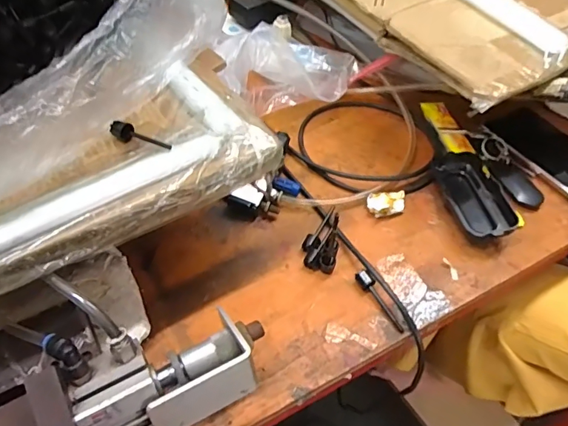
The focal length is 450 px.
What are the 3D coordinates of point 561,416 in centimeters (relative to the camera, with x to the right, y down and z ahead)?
(52.7, 38.9, 95.0)

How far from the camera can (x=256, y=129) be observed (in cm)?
36.7

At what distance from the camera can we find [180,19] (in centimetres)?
31.9

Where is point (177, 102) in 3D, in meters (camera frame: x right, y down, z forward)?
(-0.094, -0.098, 0.383)

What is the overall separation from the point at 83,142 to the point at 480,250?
1.292 ft

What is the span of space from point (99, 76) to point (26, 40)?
0.574 feet

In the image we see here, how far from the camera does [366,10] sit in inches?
20.41

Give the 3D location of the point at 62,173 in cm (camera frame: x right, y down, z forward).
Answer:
(-17.6, -3.1, 33.5)

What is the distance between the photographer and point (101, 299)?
381mm

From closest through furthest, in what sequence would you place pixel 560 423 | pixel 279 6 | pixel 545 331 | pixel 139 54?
pixel 139 54 < pixel 545 331 < pixel 279 6 < pixel 560 423

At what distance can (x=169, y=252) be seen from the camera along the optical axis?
0.46 meters

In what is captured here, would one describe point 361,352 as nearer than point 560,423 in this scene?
Yes

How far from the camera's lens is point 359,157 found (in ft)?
1.82

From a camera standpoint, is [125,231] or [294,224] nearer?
[125,231]

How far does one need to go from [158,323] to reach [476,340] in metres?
0.40

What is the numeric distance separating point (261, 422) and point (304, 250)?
0.16 meters

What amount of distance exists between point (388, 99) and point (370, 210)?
0.20m

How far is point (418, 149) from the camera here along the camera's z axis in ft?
1.83

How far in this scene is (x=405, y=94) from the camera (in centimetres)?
60.0

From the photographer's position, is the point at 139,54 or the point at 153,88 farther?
the point at 153,88

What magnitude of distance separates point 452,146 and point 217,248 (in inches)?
12.02

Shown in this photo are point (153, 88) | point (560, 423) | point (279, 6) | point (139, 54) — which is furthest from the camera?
point (560, 423)

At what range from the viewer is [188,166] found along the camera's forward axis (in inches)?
12.94
